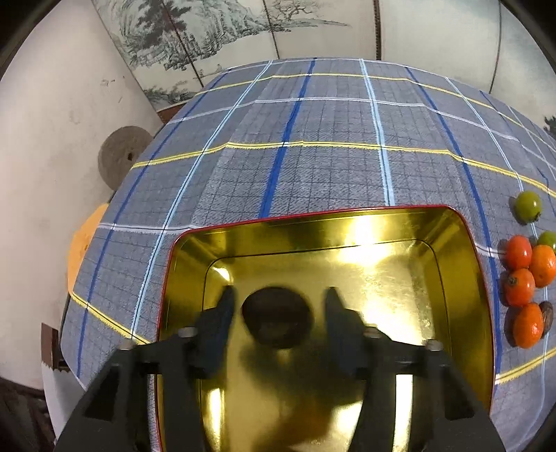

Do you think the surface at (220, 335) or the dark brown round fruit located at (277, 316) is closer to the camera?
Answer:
the surface at (220, 335)
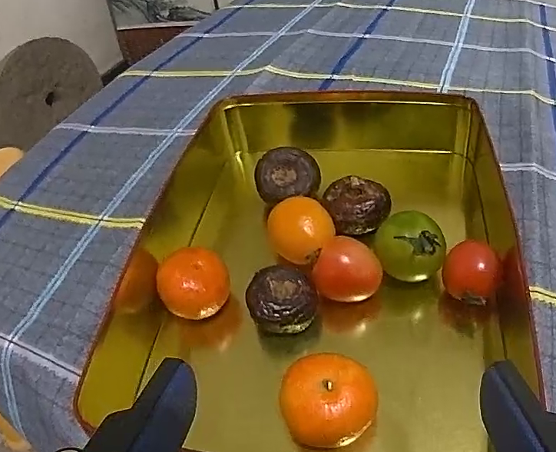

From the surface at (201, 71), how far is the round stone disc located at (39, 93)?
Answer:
1.227m
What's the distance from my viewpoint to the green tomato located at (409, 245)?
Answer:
0.217m
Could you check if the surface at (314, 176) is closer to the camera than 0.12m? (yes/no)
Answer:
no
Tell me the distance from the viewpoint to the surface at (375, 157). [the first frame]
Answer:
0.180m
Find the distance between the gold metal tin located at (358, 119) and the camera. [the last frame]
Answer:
0.309m
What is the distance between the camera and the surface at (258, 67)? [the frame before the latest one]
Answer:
0.367m
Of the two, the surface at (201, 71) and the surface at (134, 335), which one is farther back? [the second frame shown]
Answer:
the surface at (201, 71)
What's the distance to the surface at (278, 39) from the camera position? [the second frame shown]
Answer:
0.508m
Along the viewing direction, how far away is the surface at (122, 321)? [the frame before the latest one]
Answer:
0.153m
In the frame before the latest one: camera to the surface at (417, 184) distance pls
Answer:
0.159m
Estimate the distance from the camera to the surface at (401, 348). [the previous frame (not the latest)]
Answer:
0.064m
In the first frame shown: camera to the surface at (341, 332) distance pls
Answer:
0.078m
